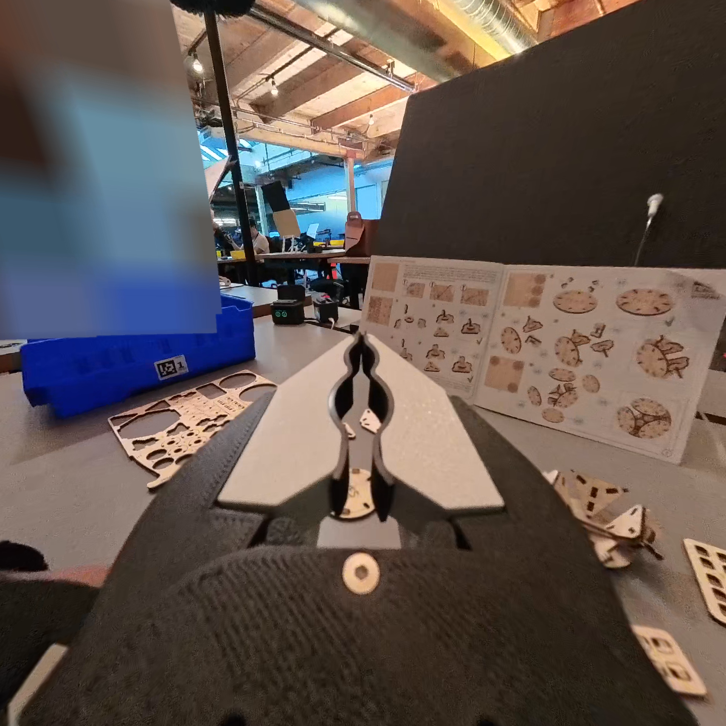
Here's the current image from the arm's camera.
viewer distance to the surface at (477, 130) ... 404mm
viewer distance to the surface at (171, 360) ... 453mm
viewer distance to the surface at (261, 317) ... 865mm
viewer distance to the surface at (92, 595) ... 103mm
viewer distance to the surface at (389, 377) ... 103mm
viewer distance to the surface at (344, 495) ... 77mm
the surface at (502, 74) camera range ... 388mm
distance between the surface at (344, 495) and the surface at (477, 130) ... 499mm
